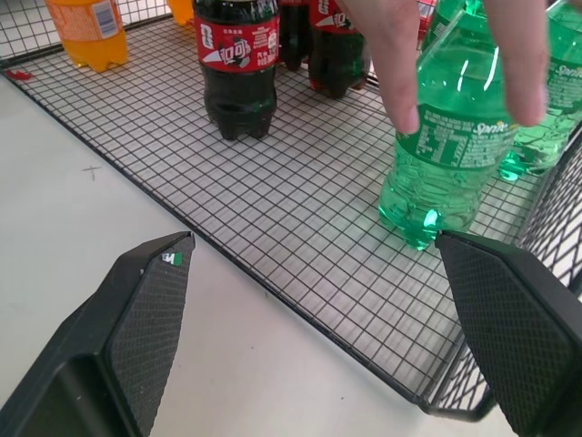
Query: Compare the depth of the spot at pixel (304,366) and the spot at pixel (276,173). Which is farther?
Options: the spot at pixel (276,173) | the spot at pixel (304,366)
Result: the spot at pixel (276,173)
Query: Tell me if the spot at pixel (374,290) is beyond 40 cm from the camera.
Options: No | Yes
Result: No
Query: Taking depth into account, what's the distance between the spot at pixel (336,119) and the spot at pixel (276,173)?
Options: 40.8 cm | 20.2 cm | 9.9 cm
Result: 9.9 cm
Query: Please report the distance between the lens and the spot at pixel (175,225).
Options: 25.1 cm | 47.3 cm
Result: 25.1 cm
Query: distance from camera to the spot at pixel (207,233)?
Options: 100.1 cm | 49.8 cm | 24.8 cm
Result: 24.8 cm
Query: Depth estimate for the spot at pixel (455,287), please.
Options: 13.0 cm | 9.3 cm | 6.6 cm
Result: 9.3 cm
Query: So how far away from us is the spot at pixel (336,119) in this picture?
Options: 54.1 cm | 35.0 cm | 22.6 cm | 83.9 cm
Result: 35.0 cm
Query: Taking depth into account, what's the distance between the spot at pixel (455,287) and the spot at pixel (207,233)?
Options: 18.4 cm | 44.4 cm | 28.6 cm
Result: 18.4 cm
